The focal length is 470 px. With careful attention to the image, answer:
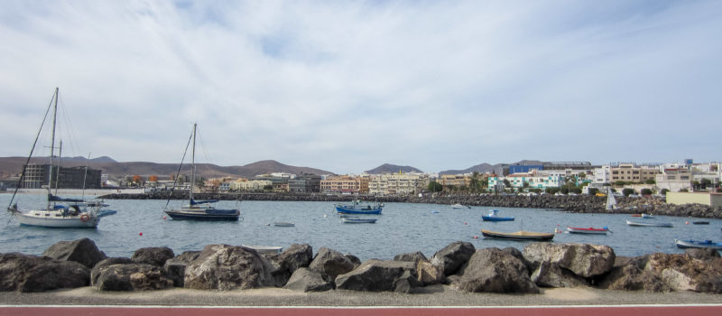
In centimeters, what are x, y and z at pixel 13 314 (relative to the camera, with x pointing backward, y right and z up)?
(-702, -516, -233)

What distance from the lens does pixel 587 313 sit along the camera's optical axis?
7.52 meters

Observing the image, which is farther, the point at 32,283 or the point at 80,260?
the point at 80,260

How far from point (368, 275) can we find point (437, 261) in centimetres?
365

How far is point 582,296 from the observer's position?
8.66 m

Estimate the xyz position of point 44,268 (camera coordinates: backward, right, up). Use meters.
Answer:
(-8.78, -5.88, -2.06)

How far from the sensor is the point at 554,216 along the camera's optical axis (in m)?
75.4

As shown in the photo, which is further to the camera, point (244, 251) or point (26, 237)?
point (26, 237)

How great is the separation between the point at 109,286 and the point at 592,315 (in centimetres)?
832

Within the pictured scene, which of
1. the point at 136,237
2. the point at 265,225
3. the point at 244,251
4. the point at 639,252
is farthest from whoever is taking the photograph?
the point at 265,225

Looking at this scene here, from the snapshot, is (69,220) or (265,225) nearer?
(69,220)

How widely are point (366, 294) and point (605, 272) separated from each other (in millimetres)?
5195

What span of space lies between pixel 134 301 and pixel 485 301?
598 centimetres

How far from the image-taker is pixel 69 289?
888 cm

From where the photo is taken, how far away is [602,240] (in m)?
38.2

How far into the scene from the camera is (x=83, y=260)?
1250 centimetres

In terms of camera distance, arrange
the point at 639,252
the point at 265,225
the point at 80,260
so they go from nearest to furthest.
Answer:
1. the point at 80,260
2. the point at 639,252
3. the point at 265,225

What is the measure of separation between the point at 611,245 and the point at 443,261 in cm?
2793

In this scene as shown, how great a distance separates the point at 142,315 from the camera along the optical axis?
7117mm

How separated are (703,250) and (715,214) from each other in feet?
222

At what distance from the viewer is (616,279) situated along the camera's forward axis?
974 centimetres

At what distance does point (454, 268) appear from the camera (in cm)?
1216

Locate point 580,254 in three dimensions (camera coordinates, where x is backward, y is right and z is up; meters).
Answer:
(-10.13, 4.72, -2.06)
